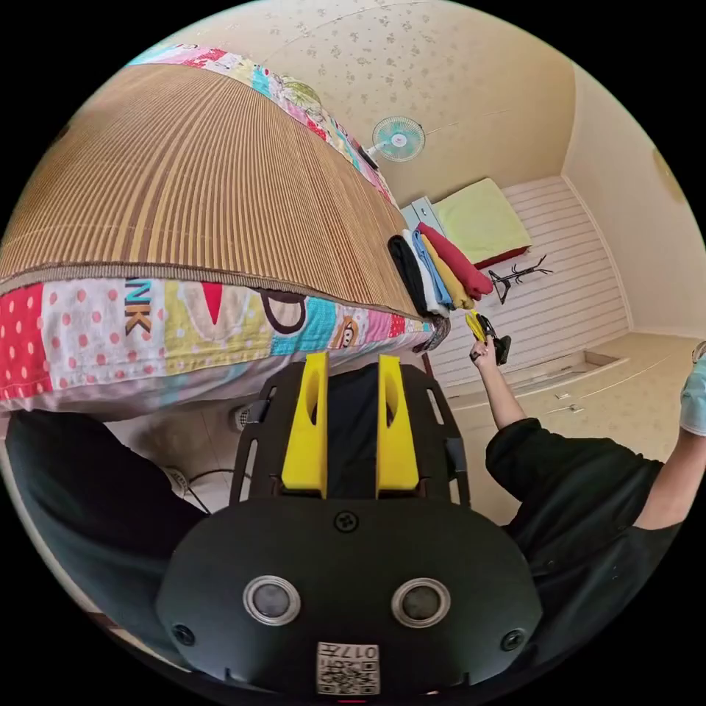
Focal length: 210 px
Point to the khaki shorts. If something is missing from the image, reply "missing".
missing
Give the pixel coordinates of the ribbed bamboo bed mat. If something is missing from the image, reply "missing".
(198, 206)
